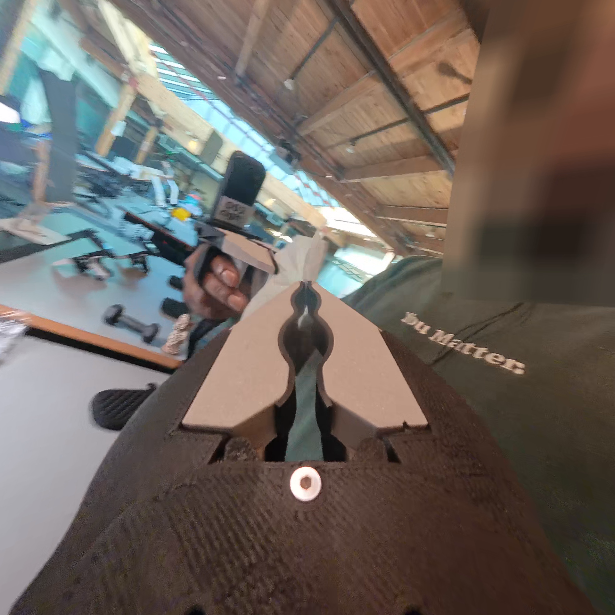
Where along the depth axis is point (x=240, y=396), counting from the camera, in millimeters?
About 72 millimeters.
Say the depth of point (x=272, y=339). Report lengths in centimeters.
About 9.2 centimeters.
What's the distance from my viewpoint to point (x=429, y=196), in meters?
About 4.532 meters.
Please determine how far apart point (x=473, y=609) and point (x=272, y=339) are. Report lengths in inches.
About 2.9 inches.
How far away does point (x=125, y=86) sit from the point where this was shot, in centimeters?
About 485.1 centimeters.
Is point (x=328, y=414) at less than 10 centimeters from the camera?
Yes.
